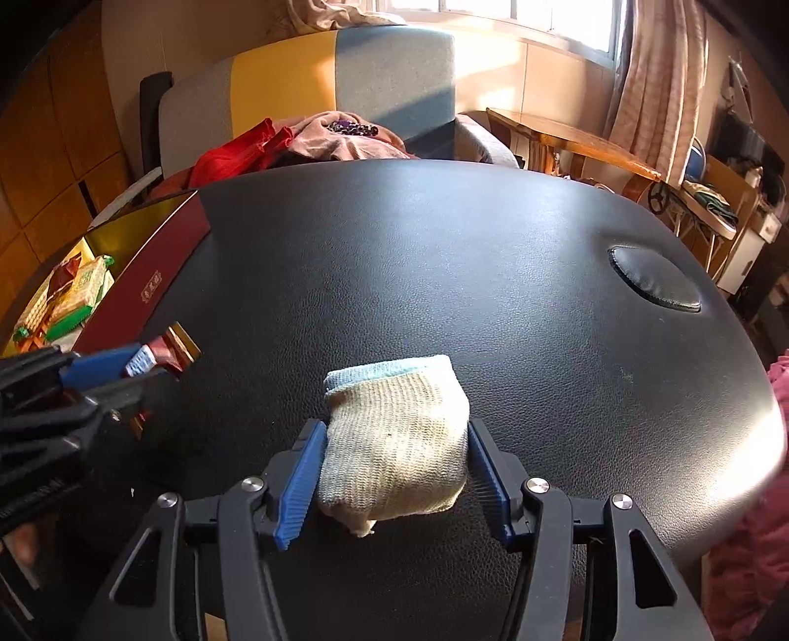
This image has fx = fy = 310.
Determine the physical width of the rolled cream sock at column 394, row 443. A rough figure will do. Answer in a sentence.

To grasp the rolled cream sock at column 394, row 443, the gripper must open about 0.05 m.

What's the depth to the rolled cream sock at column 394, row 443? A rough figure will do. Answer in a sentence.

From where the picture was taken, the rolled cream sock at column 394, row 443 is about 0.10 m away.

